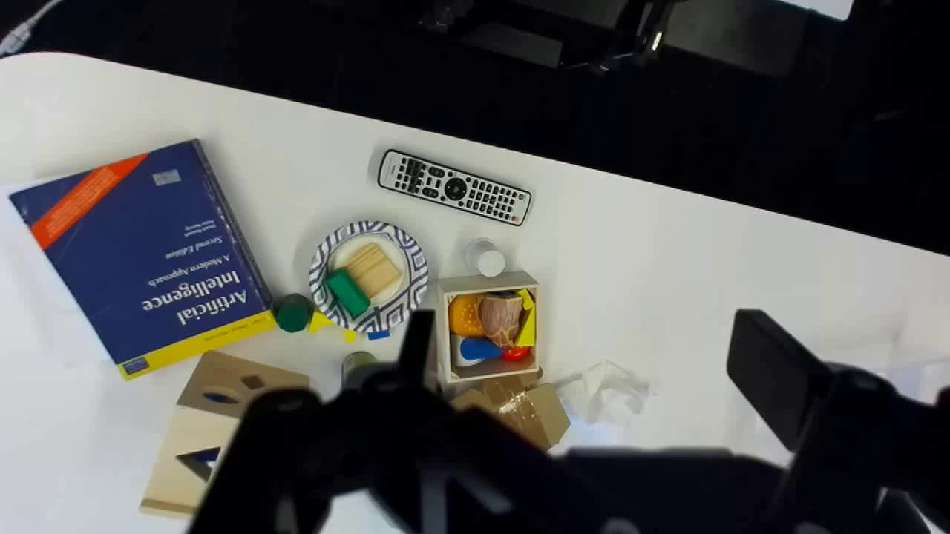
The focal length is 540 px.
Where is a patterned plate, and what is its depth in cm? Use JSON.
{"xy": [410, 260], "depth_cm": 72.8}
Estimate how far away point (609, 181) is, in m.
0.795
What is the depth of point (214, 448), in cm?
62.9
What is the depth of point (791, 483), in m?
0.078
